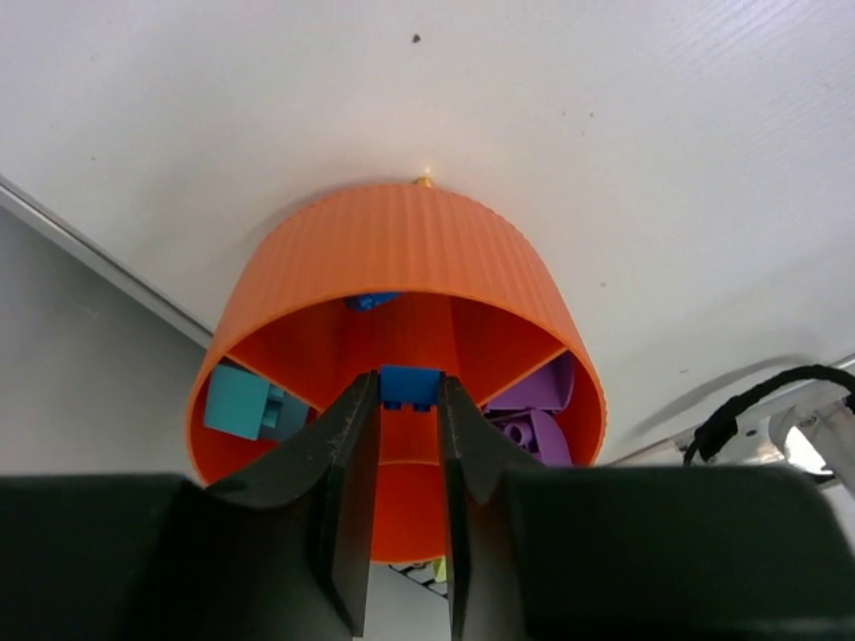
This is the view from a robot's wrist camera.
After rotating the image 180 degrees, is the teal brick seen at [246, 403] on the left or right of the small blue brick seen at [409, 386]? -> Right
If the teal brick seen at [246, 403] were moved to the other side of the small blue brick seen at [409, 386], which way would it travel in the picture, right or left? -> Right
